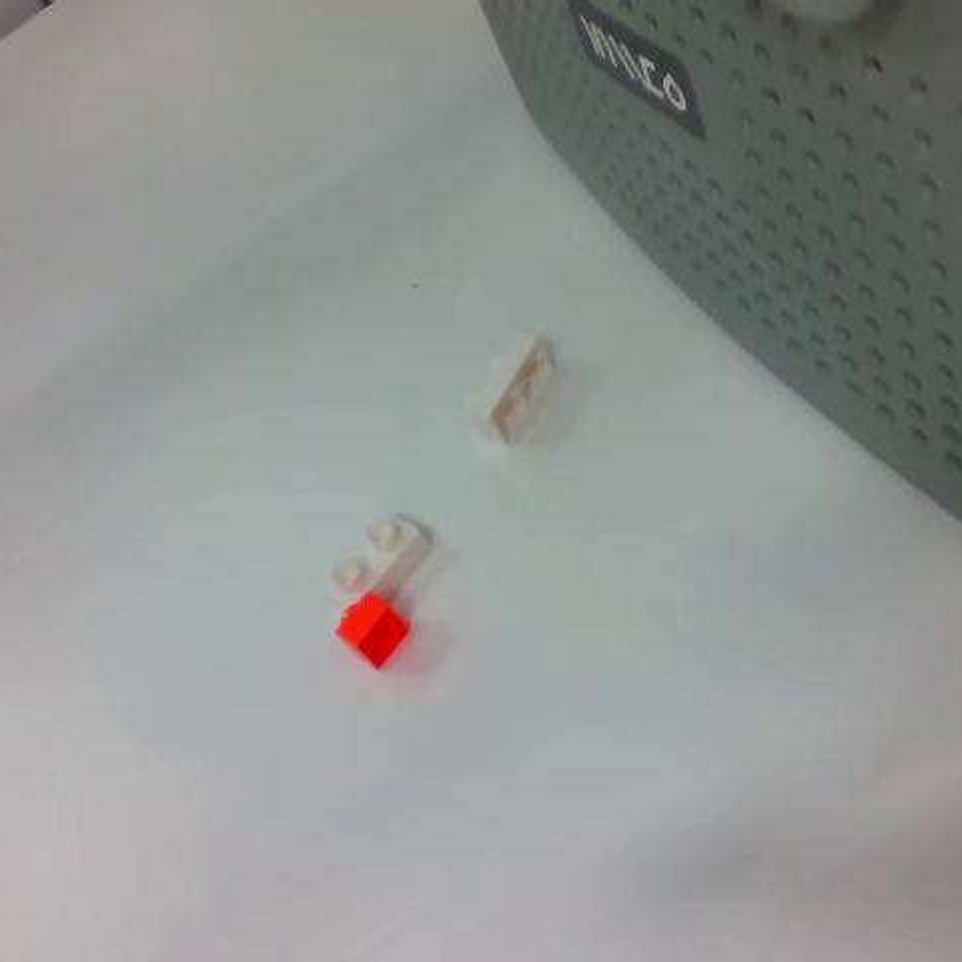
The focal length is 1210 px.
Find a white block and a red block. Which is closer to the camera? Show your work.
White block: pixel (522, 379), depth ≈ 37.3 cm
Red block: pixel (373, 630), depth ≈ 33.5 cm
Compare the depths: 33.5 < 37.3
Closer to the camera: red block
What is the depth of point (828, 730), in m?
0.287
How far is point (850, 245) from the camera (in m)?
0.246
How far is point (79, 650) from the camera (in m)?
0.399
